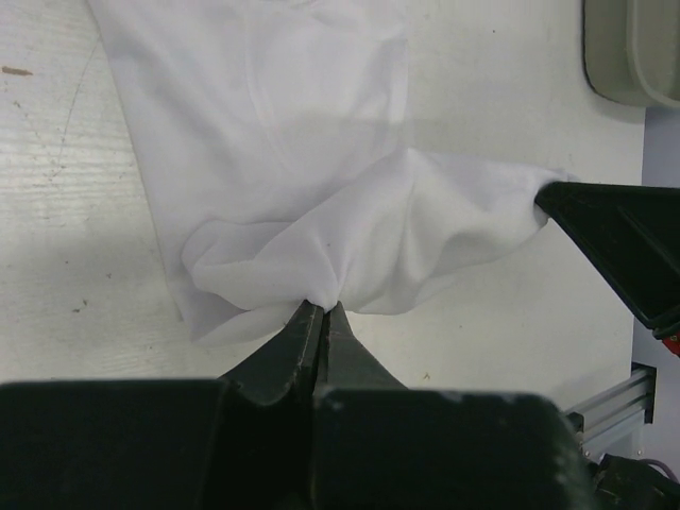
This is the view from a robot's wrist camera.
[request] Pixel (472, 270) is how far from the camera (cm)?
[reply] 41.8
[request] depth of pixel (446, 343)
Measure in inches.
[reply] 16.1
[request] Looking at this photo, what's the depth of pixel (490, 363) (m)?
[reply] 0.447
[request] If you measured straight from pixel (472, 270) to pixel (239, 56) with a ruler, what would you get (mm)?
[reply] 285
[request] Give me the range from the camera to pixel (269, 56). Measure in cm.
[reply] 28.5
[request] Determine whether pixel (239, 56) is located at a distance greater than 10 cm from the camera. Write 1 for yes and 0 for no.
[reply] 1
